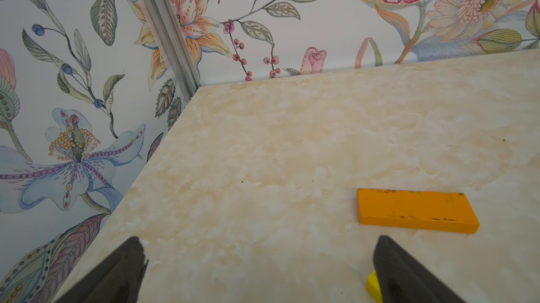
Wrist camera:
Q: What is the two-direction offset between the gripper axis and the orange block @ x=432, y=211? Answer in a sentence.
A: In gripper coordinates, pointing the fingers straight at the orange block @ x=432, y=211 calls for a shift of 5.7 inches to the right and 2.7 inches down.
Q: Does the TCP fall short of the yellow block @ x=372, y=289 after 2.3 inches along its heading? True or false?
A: False.
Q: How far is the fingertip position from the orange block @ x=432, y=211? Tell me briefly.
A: Distance from the fingertips to the orange block @ x=432, y=211: 7.1 inches.
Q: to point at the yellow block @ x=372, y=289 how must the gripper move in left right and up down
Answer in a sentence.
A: Lining the jaws up with the yellow block @ x=372, y=289 requires a translation of 3.2 inches to the right and 3.6 inches down.
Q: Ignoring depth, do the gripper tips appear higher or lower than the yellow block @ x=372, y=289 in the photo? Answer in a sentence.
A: The gripper tips are higher in the photo.
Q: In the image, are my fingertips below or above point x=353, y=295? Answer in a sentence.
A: In the image, the fingertips are above point x=353, y=295.
